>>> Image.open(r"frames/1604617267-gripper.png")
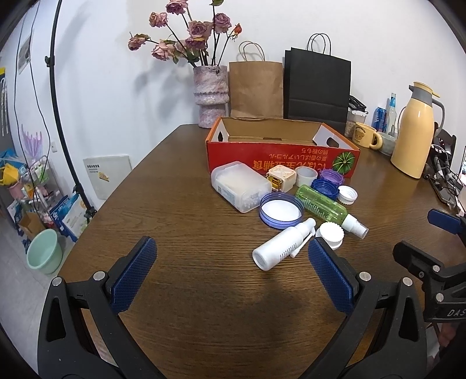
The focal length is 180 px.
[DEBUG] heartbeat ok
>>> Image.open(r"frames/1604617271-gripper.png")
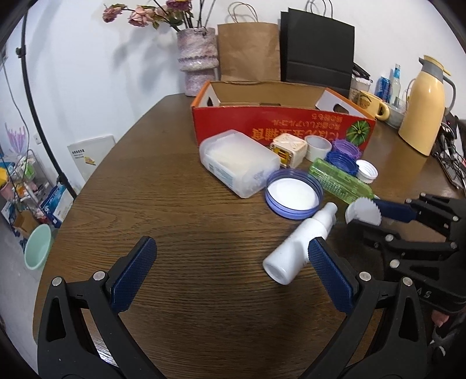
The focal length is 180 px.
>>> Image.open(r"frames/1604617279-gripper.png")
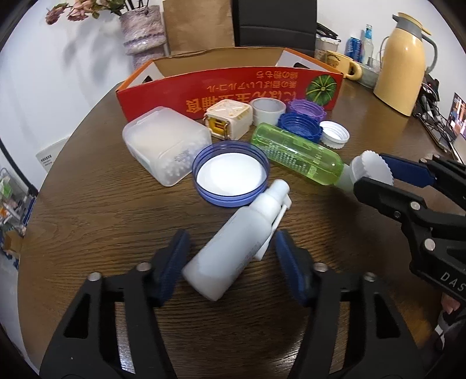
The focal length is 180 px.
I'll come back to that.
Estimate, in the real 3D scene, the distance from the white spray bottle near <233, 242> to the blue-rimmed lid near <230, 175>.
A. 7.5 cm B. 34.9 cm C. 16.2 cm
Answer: A
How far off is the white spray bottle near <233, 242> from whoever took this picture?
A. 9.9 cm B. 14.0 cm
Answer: A
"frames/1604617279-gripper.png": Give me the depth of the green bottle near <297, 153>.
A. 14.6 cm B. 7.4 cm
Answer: A
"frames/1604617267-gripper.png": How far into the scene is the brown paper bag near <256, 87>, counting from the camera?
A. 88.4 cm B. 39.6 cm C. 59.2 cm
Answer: C
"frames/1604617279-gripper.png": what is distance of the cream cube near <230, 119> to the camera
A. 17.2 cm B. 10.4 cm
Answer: A
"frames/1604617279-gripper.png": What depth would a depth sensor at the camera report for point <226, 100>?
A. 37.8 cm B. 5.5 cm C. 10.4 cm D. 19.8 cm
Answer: D
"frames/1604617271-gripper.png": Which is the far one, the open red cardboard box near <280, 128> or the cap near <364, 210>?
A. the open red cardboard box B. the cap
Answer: A
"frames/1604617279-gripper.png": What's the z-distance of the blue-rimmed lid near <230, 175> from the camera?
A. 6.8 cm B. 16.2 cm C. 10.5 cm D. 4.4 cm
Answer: B
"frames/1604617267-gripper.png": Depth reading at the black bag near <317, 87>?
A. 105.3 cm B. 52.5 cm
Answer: B
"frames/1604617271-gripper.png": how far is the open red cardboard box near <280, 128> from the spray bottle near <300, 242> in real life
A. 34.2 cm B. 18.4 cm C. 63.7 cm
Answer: B
